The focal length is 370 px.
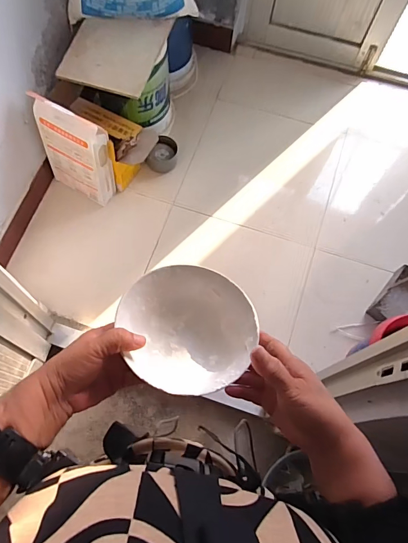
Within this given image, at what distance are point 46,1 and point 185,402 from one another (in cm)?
143.8

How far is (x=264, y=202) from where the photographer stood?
5.395 ft

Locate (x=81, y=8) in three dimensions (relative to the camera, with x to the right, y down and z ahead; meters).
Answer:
(-0.442, -0.909, 1.446)

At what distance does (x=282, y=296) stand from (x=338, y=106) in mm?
982

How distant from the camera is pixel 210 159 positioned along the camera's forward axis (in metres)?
1.76

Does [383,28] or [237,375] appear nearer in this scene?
[237,375]

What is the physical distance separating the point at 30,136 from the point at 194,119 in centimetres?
76.9

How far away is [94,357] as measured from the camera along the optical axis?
345 millimetres

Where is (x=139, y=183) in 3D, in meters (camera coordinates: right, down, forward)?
(-0.292, -0.370, 1.688)

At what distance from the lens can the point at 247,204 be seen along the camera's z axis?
1.64m

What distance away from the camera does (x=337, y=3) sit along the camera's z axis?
179.9 centimetres

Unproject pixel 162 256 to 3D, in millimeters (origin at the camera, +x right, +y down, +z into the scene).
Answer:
(-175, -49, 1517)

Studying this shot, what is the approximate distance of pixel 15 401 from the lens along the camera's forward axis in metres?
0.32

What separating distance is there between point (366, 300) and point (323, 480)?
1249 millimetres

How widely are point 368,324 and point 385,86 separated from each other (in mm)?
1207

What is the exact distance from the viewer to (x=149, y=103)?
158.1 cm

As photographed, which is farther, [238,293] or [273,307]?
[273,307]

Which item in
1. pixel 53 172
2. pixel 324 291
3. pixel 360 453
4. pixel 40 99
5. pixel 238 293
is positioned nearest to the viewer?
pixel 360 453

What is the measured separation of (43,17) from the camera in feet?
4.51

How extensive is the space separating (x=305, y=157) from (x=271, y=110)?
344 millimetres

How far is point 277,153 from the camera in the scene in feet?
5.89

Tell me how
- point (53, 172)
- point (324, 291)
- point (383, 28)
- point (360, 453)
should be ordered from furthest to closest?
1. point (383, 28)
2. point (53, 172)
3. point (324, 291)
4. point (360, 453)

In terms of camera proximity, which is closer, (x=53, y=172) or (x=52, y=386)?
(x=52, y=386)
